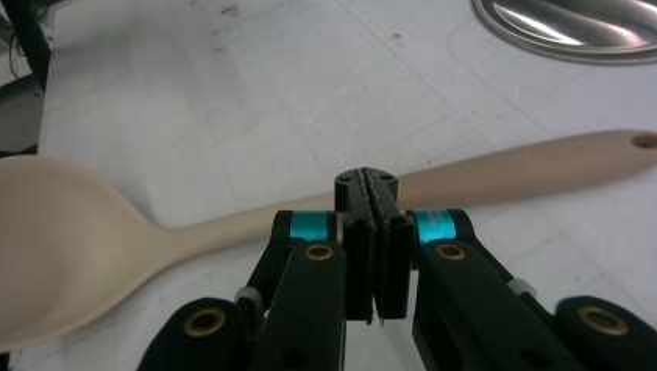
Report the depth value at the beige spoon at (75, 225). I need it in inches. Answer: I'd say 6.8 inches.
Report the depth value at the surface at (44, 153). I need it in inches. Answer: I'd say 9.3 inches.
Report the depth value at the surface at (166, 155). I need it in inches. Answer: I'd say 8.3 inches.
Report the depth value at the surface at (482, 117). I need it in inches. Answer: I'd say 6.9 inches.
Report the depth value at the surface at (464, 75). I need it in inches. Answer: I'd say 7.7 inches.
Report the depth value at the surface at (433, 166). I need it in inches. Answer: I'd say 6.5 inches.
